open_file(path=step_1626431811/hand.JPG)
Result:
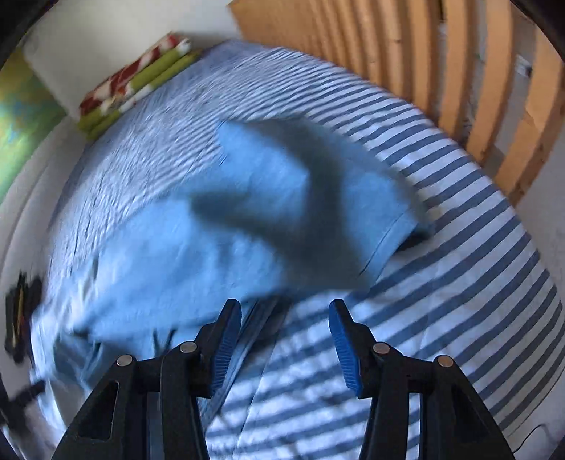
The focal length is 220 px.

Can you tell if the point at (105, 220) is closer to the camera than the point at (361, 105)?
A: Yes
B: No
B
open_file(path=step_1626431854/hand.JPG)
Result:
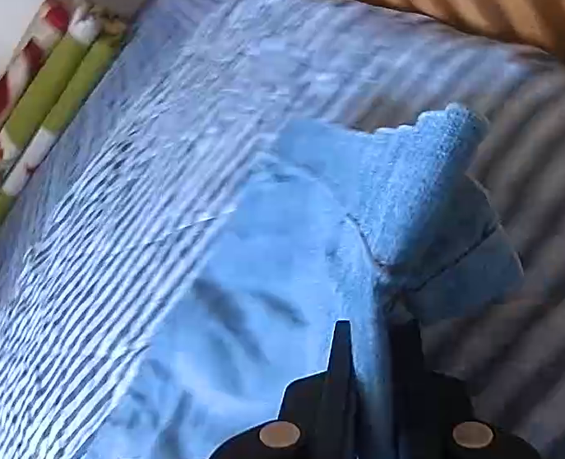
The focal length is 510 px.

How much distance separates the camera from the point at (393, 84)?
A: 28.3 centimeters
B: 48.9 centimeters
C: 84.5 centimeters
A
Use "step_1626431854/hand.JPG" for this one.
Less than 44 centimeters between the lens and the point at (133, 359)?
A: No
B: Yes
B
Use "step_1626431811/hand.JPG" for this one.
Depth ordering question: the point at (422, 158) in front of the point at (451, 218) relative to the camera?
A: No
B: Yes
A
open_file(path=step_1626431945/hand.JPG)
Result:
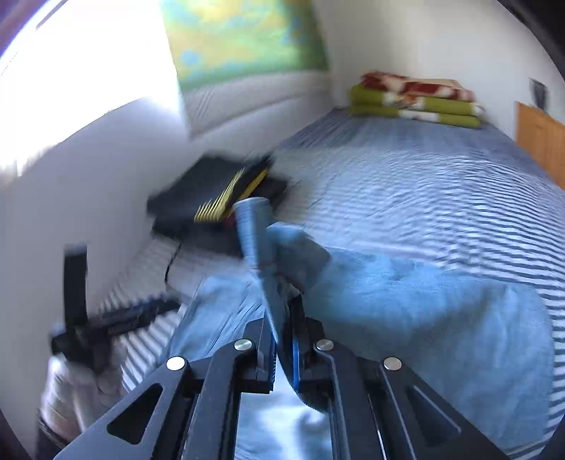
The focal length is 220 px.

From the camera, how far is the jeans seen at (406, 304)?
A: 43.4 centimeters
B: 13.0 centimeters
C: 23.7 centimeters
C
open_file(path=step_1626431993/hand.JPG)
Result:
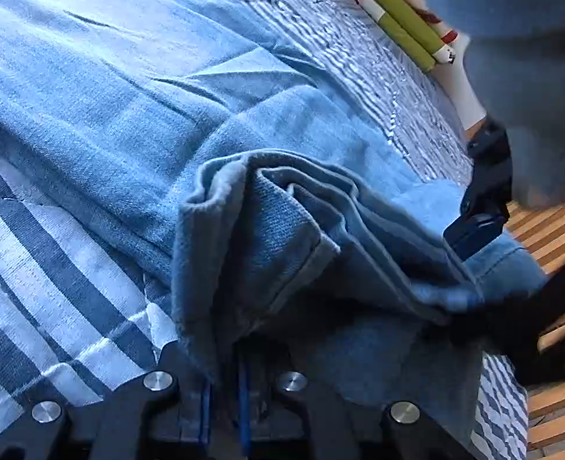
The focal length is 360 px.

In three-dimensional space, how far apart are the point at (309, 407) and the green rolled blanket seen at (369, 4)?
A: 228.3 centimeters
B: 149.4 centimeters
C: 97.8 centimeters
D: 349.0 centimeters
B
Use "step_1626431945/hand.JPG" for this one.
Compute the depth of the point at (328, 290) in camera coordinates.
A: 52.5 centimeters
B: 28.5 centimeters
B
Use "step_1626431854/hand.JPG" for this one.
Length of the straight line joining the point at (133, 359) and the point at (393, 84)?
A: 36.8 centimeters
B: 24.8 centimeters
B
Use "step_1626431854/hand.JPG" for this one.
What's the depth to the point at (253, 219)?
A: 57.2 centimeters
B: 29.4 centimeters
B
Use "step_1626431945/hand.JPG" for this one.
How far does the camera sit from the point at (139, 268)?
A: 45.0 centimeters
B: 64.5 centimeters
A
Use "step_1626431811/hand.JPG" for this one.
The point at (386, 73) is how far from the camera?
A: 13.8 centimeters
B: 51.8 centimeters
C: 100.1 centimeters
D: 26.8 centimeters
D
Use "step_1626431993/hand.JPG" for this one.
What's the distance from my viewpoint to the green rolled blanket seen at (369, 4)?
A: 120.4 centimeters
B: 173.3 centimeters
A
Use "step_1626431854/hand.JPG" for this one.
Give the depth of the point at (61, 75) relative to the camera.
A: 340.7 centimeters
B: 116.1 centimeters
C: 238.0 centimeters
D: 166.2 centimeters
B
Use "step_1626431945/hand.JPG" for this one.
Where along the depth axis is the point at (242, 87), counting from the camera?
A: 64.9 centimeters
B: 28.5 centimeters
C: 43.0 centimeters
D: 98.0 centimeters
A
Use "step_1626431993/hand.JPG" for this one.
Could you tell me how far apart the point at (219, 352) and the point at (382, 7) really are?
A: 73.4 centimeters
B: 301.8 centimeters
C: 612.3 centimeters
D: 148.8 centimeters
D
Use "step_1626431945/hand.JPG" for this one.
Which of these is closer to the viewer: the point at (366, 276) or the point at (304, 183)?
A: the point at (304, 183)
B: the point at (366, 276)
B
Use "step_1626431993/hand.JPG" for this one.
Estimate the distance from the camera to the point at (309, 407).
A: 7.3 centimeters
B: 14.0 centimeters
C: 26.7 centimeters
A
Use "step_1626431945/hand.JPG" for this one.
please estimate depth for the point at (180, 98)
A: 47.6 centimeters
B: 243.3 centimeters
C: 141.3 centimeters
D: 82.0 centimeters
A
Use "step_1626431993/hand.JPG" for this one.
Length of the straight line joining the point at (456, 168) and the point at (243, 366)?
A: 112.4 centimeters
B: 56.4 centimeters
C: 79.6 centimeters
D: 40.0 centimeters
B
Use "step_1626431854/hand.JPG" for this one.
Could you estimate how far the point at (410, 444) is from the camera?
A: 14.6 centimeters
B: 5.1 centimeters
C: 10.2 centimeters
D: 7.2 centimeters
D
